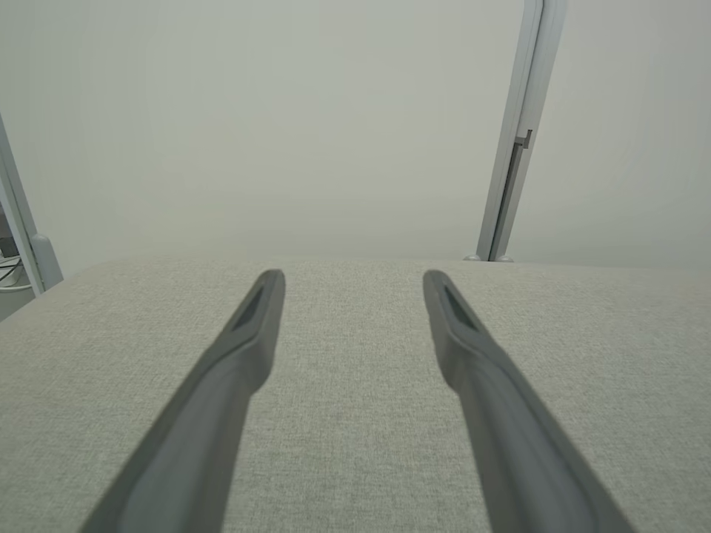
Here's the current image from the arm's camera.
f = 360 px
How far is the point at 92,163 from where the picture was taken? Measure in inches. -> 30.1 in.
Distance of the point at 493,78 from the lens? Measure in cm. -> 63.1 cm.
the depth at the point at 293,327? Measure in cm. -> 33.7 cm.
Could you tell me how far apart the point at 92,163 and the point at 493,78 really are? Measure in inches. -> 32.4 in.
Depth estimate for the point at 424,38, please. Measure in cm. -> 61.0 cm.
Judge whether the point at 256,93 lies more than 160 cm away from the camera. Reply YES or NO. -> NO.
